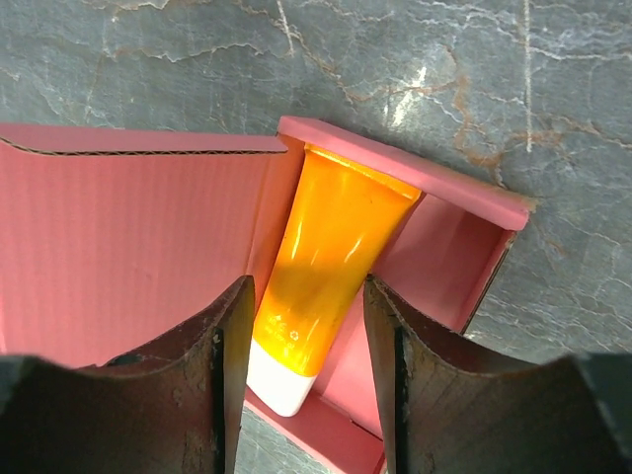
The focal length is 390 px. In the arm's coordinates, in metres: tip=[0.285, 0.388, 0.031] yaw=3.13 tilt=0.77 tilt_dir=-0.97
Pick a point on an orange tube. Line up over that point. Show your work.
Orange tube: at (331, 257)
Spot straight below the gripper: (308, 284)
Error right in the image ≈ 0.012 m
Error up in the image ≈ 0.014 m
Image right, in the arm's axes = (cos(yaw), sin(yaw)) = (cos(3.13), sin(3.13)) = (-1.000, 0.012)
Image up, in the arm's axes = (-sin(yaw), cos(yaw)) = (-0.012, -1.000)
Move = error right × image right + error up × image up = 0.012 × (-1.000, 0.012) + 0.014 × (-0.012, -1.000) = (-0.012, -0.014) m
Target = tip + move = (0.285, 0.388) + (-0.012, -0.014) = (0.273, 0.374) m
Length of the move = √((-0.012)² + (-0.014)²) = 0.018 m
Already lined up (within 0.02 m)? 0.018 < 0.02, so yes
